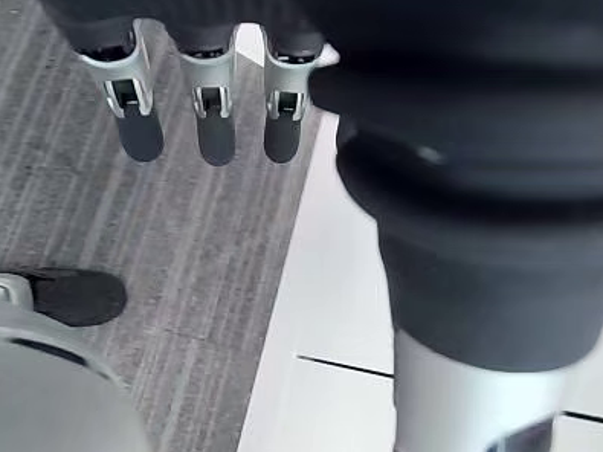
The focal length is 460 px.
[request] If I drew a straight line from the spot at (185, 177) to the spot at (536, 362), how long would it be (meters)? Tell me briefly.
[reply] Straight line: 0.593m.
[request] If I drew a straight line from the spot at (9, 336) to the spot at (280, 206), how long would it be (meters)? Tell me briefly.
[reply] Straight line: 0.544m.
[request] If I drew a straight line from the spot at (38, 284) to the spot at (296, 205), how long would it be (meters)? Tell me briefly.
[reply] Straight line: 0.356m.
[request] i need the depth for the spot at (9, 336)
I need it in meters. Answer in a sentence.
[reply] That's 0.156m.
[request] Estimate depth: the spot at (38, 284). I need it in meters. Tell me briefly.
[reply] Looks like 0.501m.
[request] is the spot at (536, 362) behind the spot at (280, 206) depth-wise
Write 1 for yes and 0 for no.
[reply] 0
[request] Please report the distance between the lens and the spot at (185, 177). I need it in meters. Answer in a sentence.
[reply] It's about 0.620m away.
